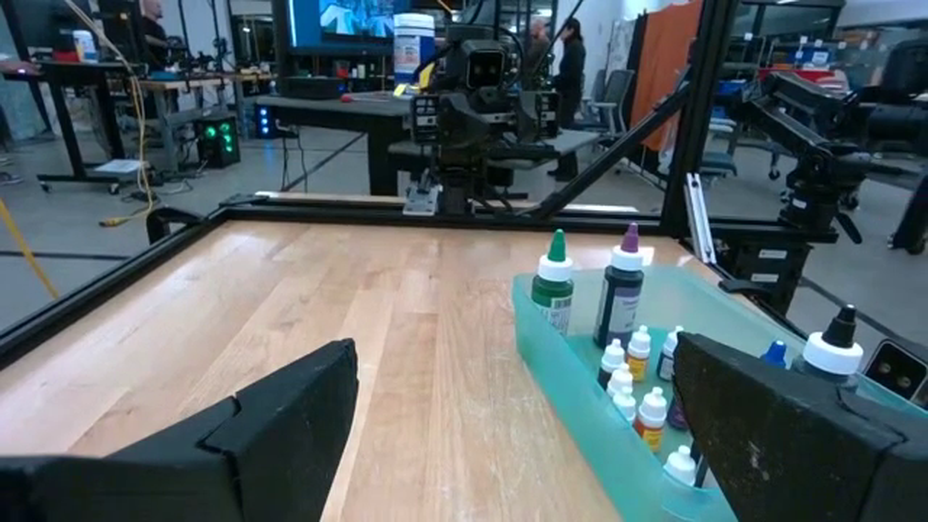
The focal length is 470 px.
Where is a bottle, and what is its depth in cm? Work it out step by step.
Location: (624, 280)
Opposite edges: (603, 283), (641, 289)
Span in the image = sqrt((641 - 603)^2 + (289 - 283)^2) = 38 px
True span ≈ 3.3 cm
Distance = focal length * true span / span in the image = 470 * 3.3 / 38 = 40.8 cm
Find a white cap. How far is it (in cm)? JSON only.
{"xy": [835, 360], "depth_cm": 28.7}
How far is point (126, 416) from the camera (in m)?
0.34
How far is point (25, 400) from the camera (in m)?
0.35
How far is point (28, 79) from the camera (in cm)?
342.8
